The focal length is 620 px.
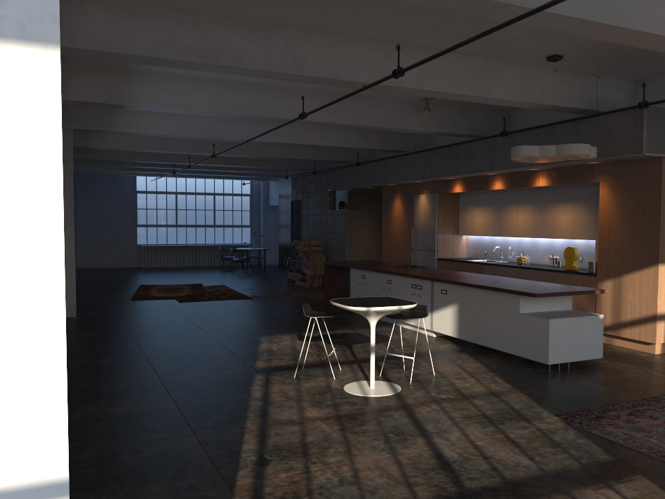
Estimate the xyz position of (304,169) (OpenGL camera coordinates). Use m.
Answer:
(-0.88, 2.51, -19.46)

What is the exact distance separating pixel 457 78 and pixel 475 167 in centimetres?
350

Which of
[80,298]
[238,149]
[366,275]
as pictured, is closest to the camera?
[366,275]

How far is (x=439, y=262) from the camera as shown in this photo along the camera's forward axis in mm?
13185

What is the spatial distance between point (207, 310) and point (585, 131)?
7.84 metres

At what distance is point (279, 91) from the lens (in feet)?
32.9

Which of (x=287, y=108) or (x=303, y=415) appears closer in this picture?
(x=303, y=415)

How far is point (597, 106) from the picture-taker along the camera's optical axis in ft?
29.2

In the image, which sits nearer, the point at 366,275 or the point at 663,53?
the point at 663,53

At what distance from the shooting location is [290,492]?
160 inches

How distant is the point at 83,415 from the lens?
5.79m

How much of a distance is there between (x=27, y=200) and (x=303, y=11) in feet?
20.0

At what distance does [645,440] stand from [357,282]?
751cm

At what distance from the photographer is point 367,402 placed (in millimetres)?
6111

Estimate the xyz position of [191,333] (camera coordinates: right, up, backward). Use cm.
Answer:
(-227, -135, -1005)

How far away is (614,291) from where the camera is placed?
29.1 ft

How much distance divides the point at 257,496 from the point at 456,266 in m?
9.20

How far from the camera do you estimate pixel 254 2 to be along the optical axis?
6.22m

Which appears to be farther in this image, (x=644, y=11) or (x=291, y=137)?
(x=291, y=137)

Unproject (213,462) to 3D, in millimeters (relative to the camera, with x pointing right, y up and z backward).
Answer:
(-884, -1583, -4609)

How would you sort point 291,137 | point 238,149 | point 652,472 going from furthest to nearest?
point 238,149, point 291,137, point 652,472

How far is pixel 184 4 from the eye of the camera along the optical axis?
633 centimetres

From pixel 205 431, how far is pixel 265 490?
4.39 feet
